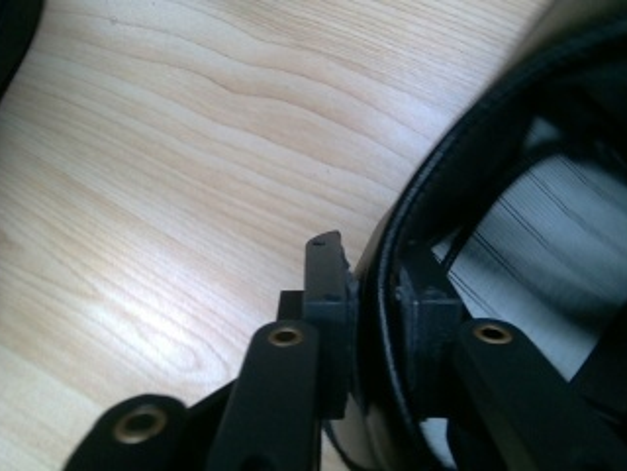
Query: Distance from the spot at (114, 165) to the spot at (230, 207), in cm?
Result: 5.7 cm.
Query: How far away from the viewer does the spot at (144, 104) sit, in cm?
Result: 19.3 cm.
Query: Tell me how far into the scene the spot at (200, 152) sits, measured from the camera. Use cm.
Result: 18.7 cm.
